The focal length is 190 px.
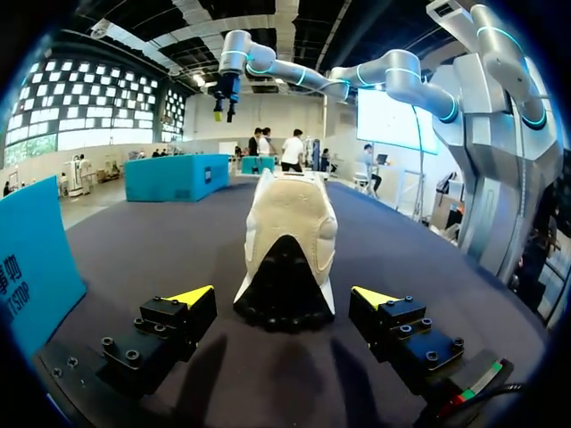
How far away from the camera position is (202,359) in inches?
3.97

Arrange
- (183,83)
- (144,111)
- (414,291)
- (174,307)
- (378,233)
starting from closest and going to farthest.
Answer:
(174,307) → (414,291) → (378,233) → (144,111) → (183,83)

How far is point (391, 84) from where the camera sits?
1.308 ft

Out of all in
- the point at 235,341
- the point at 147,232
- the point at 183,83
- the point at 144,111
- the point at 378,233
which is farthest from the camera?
the point at 183,83

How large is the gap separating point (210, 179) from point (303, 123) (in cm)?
683.6

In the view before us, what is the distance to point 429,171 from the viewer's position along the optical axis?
8.523 feet

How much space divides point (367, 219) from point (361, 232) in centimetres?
10.1

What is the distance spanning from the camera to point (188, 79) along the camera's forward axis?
466.3 cm

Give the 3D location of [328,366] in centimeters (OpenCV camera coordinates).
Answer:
(3.3, 10.9, 10.4)

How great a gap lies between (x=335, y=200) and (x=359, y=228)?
26.4 centimetres

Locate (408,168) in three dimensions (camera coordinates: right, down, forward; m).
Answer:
(2.305, -0.919, 2.865)

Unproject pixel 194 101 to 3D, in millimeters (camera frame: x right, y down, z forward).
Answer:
(-3415, -4469, 5577)

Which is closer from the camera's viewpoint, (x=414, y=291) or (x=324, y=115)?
(x=414, y=291)

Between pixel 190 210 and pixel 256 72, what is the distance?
618mm

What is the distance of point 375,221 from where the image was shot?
1.415 feet

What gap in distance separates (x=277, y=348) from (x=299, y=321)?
0.094 feet

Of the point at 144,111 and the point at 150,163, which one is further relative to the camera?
the point at 144,111

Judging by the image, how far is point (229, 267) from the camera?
225 mm

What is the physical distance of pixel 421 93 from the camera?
14.33 inches

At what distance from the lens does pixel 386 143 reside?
1758 mm

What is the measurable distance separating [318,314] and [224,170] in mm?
731

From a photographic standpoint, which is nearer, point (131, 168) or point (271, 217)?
point (271, 217)

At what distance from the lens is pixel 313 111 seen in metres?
6.268
